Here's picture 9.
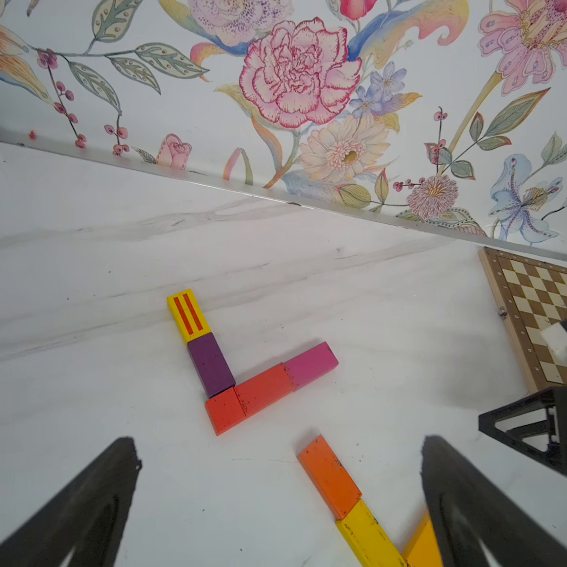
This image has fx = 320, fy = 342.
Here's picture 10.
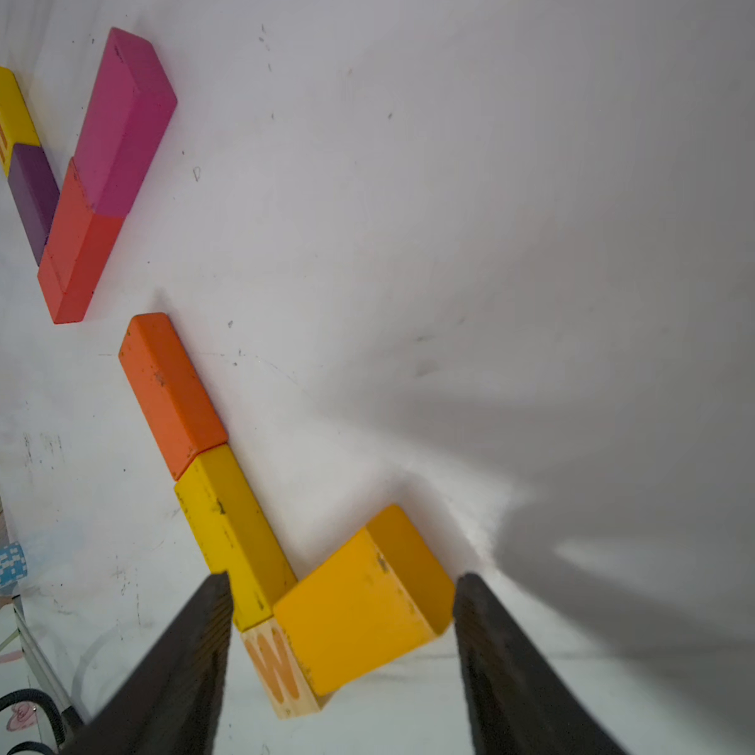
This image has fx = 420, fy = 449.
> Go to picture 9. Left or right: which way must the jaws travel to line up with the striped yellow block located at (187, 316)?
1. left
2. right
1
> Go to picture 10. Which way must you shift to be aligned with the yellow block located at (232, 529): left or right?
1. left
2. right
1
